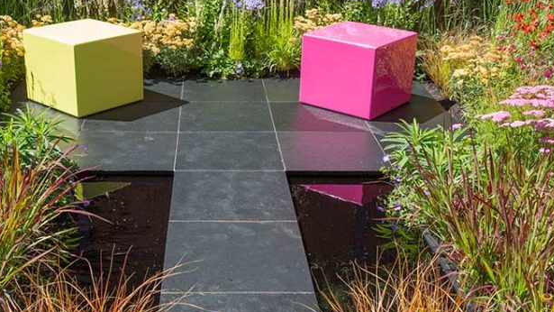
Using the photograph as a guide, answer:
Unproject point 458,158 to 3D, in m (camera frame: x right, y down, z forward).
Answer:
(0.99, 0.01, 4.45)

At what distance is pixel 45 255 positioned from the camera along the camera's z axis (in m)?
3.56

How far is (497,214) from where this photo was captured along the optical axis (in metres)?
3.33

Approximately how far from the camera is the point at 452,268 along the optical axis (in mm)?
3719

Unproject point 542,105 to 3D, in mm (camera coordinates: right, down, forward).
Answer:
(1325, -255, 4087)

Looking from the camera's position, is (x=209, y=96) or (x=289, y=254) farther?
(x=209, y=96)

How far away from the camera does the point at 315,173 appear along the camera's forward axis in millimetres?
4912

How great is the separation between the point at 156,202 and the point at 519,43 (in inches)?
130

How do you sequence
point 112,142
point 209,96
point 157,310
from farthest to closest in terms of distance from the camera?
point 209,96, point 112,142, point 157,310

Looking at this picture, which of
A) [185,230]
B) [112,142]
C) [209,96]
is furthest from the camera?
[209,96]

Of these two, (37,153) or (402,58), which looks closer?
(37,153)

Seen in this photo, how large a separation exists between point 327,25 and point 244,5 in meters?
0.77

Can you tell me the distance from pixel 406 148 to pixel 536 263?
1734mm

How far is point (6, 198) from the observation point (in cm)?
338

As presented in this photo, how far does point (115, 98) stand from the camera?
5955 mm

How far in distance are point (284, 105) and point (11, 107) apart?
2.05 m

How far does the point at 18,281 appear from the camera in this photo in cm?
338

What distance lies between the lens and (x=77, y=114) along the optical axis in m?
5.70

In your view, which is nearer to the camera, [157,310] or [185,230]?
[157,310]

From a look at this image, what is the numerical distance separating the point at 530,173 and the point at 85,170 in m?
2.27

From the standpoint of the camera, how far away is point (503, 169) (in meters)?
3.59

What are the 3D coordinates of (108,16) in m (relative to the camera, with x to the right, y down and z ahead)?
(-1.55, -1.28, 7.28)

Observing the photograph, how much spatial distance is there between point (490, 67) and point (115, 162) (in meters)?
2.80
